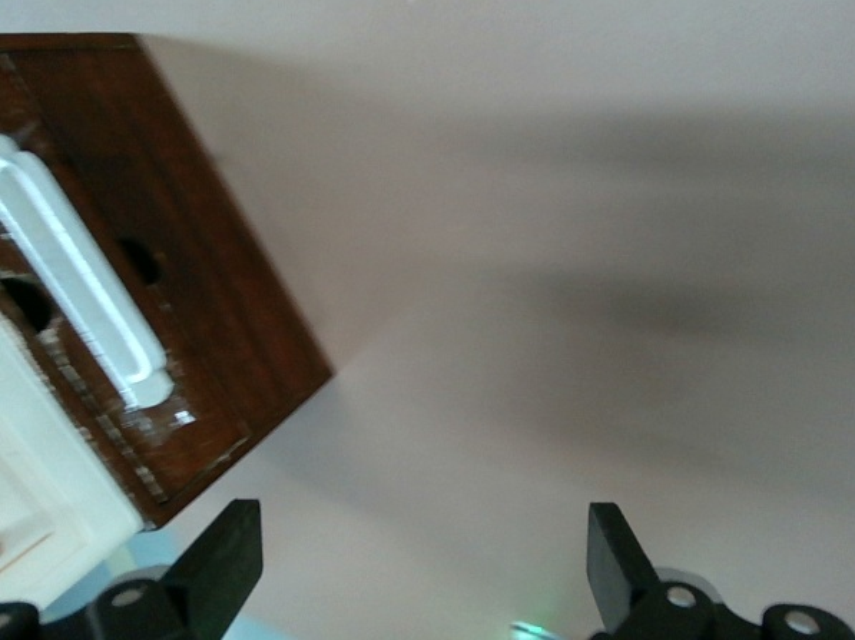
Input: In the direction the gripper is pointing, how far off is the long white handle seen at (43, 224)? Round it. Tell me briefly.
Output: I'd say 21cm.
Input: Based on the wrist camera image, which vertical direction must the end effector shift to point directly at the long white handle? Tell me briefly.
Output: Up, in its own frame.
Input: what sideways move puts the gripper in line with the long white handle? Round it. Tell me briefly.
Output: Close to 26cm to the left.
